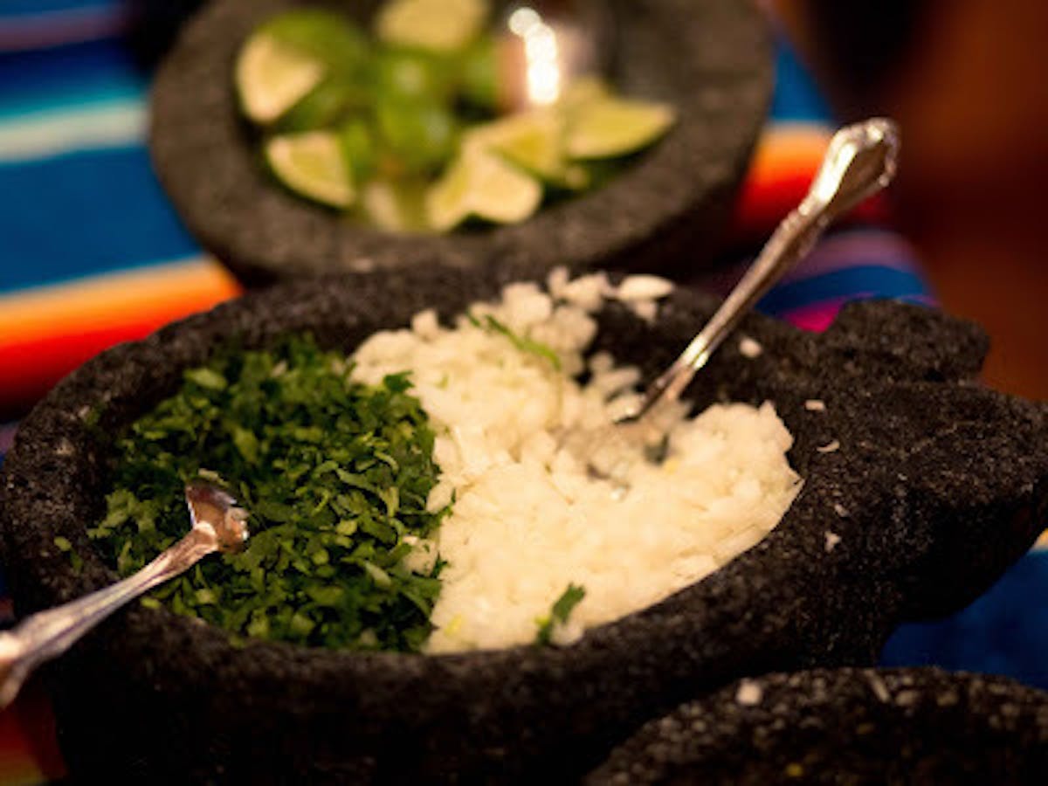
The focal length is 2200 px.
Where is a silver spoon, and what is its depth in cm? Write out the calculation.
Pixel: (781, 252)
Endpoints: (596, 476), (891, 120)
Size in pixels = sqrt((891 - 596)^2 + (476 - 120)^2) = 462 px
True size: about 12.3 cm
Depth = focal length * true size / size in pixels = 2200 * 12.3 / 462 = 58.6 cm
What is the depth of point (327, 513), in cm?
52.3
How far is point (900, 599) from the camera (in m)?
0.536
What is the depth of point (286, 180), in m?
0.675
